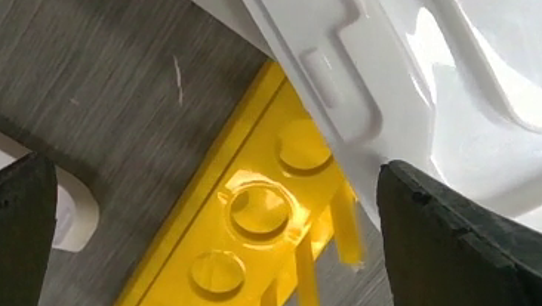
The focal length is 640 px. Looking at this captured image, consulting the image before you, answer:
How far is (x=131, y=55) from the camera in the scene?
31.4 centimetres

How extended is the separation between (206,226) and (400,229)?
0.124 metres

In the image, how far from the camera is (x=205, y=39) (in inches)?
12.24

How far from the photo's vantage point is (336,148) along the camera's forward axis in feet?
0.521

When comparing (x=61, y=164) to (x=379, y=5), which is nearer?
(x=379, y=5)

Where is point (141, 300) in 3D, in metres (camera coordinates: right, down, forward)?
(-0.052, 0.059, 0.260)

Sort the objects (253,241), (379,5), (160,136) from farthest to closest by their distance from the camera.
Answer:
(160,136) → (253,241) → (379,5)

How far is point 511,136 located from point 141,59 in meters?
0.202

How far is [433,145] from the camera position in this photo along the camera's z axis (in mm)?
160

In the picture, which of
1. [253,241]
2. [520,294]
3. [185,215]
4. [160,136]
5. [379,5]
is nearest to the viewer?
[520,294]

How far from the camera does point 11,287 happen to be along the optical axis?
11.7 cm

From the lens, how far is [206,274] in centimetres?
25.3

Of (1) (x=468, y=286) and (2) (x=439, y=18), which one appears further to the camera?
(2) (x=439, y=18)

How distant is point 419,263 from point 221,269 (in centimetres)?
14.3

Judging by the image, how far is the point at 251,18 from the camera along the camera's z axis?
0.523 feet

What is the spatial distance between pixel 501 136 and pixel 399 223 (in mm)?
45

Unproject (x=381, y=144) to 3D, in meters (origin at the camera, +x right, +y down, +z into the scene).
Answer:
(0.026, -0.002, 0.157)

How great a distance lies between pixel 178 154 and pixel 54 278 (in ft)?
0.345

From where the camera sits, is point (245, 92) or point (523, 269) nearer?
point (523, 269)

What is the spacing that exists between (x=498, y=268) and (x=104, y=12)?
260 mm

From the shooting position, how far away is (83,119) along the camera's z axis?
326mm

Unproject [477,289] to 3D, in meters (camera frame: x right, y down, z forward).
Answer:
(0.029, 0.019, 0.094)

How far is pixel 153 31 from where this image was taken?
31.0 centimetres
